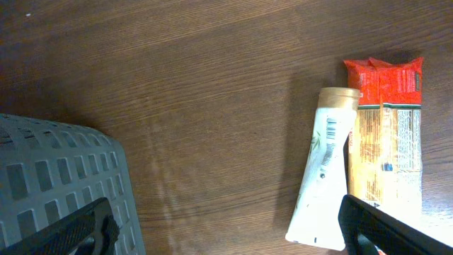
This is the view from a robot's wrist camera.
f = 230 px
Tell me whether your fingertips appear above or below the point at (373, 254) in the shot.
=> Above.
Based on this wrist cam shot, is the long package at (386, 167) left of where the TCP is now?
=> No.
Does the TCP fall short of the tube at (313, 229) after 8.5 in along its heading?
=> No.
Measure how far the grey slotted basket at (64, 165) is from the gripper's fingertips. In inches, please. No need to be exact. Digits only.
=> 8
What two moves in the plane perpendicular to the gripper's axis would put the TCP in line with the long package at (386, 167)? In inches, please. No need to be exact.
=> right by 8, down by 4
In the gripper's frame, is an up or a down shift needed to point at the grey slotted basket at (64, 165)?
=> down
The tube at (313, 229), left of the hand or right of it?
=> right
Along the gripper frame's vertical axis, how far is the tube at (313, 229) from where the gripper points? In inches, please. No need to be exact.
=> down by 7
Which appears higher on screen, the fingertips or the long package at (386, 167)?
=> The long package at (386, 167).
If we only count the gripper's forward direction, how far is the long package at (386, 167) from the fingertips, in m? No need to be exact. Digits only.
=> 0.17
